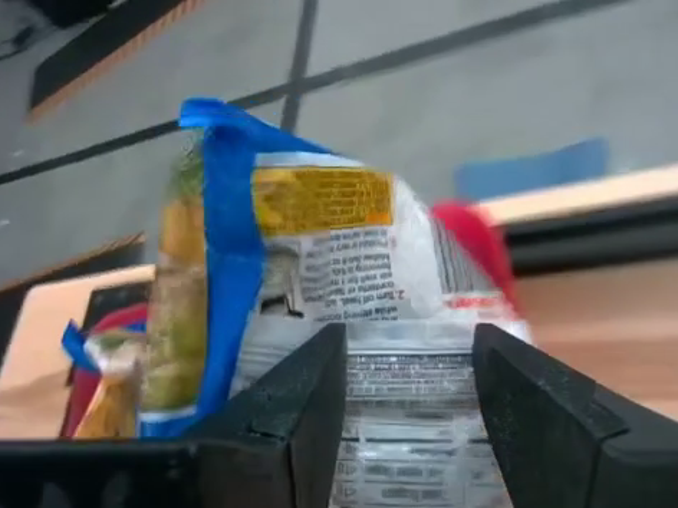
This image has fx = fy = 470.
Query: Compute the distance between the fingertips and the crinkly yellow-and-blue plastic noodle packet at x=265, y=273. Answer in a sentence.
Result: The crinkly yellow-and-blue plastic noodle packet at x=265, y=273 sits 3.9 centimeters from the gripper's fingertips.
